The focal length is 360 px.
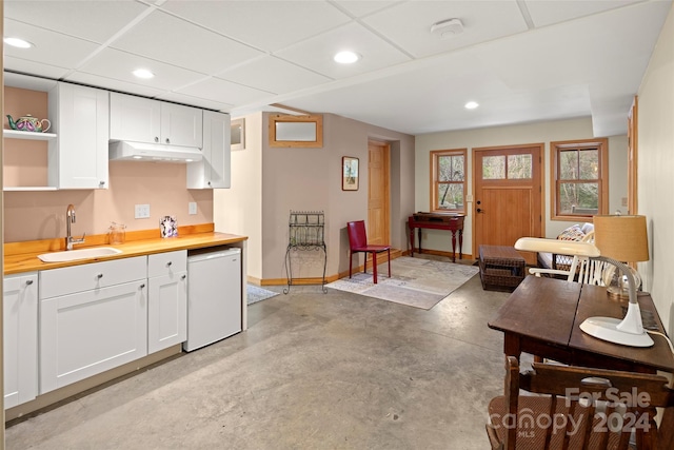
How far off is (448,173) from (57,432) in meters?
6.61

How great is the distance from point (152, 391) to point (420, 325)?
242 centimetres

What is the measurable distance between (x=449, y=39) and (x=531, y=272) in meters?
1.95

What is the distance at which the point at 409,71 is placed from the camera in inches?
116

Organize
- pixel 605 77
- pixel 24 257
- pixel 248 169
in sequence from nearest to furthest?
pixel 24 257
pixel 605 77
pixel 248 169

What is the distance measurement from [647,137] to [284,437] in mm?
3135

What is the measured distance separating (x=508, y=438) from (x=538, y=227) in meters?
5.74

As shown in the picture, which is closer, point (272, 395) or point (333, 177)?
point (272, 395)

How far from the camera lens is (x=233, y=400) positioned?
93.6 inches

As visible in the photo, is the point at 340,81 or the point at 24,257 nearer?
the point at 24,257

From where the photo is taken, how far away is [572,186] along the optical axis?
5867mm

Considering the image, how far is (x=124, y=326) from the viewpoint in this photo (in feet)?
8.73

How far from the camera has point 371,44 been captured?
98.0 inches

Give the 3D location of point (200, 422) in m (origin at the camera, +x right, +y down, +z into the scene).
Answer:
(-0.81, 1.17, 2.16)

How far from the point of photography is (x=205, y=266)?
10.4 ft

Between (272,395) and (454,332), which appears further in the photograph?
(454,332)

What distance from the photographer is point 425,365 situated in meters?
2.84

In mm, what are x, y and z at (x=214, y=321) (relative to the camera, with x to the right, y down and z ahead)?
(-1099, 868, 3260)

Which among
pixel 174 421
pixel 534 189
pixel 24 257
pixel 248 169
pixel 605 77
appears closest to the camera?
pixel 174 421

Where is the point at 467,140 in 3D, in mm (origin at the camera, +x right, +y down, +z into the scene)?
(2371, -1536, 6633)

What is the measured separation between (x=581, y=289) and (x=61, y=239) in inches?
149

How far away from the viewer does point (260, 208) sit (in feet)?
16.4

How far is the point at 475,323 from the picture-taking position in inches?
146
